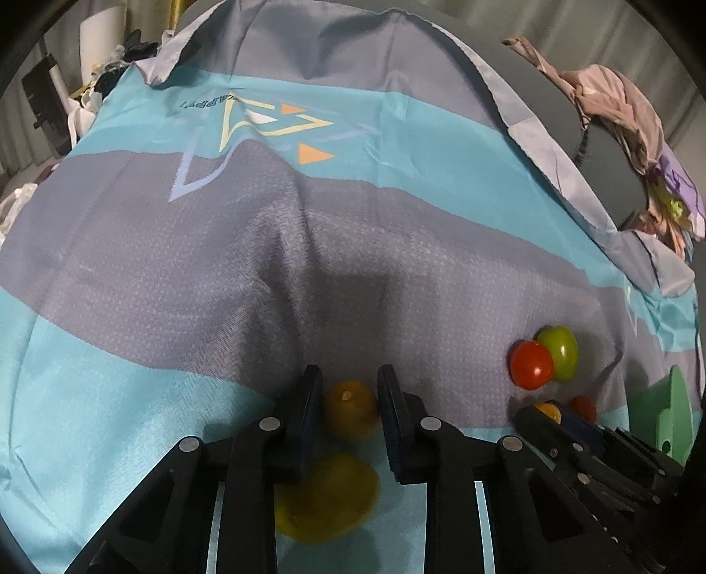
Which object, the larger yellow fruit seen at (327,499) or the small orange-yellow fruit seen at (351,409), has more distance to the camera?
The small orange-yellow fruit
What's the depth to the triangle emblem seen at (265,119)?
Approximately 0.222 metres
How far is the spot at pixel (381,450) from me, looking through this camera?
Approximately 0.117 metres
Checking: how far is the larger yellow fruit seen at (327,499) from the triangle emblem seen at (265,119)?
Approximately 0.304 metres
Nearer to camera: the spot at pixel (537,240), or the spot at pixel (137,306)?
The spot at pixel (137,306)
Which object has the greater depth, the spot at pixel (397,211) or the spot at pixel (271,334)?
The spot at pixel (397,211)
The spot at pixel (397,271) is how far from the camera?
Approximately 0.146 metres
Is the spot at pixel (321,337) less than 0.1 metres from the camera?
No
